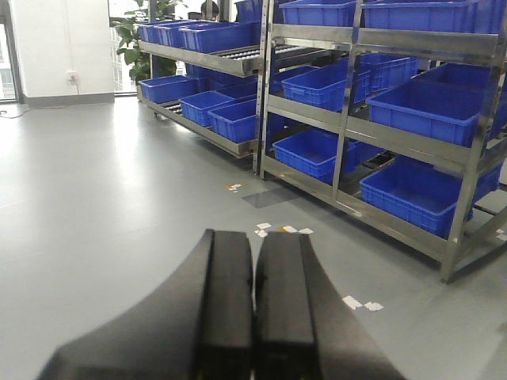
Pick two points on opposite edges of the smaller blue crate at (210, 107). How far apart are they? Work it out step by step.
Actual size ≈ 41.0 cm
Edges: (184, 115), (234, 100)
Size in the image = sqrt((234 - 184)^2 + (115 - 100)^2) = 52 px
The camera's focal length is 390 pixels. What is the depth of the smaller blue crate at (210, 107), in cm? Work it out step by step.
Depth = focal length * actual size / size in the image = 390 * 41.0 / 52 = 307.5 cm
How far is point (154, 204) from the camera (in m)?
2.12
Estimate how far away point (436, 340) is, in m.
1.29
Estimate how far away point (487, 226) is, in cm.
162.8
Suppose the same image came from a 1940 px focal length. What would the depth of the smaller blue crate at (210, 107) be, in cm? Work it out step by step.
Depth = focal length * actual size / size in the image = 1940 * 41.0 / 52 = 1529.6 cm
